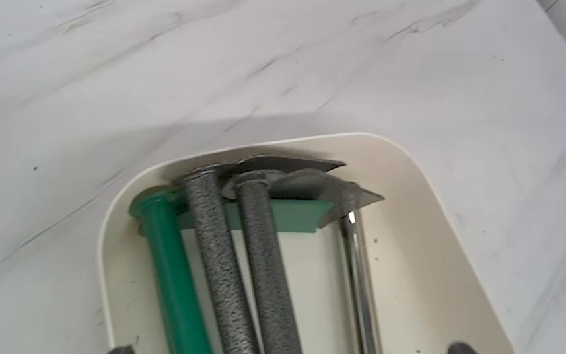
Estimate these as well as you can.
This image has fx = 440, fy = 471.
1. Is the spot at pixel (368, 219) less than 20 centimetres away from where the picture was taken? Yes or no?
No
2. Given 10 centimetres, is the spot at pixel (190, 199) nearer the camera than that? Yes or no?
No
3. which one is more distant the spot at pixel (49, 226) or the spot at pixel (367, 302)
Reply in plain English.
Comparing the spot at pixel (49, 226) with the spot at pixel (367, 302), the object at greater depth is the spot at pixel (367, 302).
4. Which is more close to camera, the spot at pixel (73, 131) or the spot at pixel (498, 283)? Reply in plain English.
Weighing the spot at pixel (73, 131) against the spot at pixel (498, 283) for camera distance, the nearer is the spot at pixel (73, 131).
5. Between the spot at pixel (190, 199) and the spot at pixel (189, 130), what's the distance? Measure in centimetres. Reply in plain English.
The distance from the spot at pixel (190, 199) to the spot at pixel (189, 130) is 12.4 centimetres.
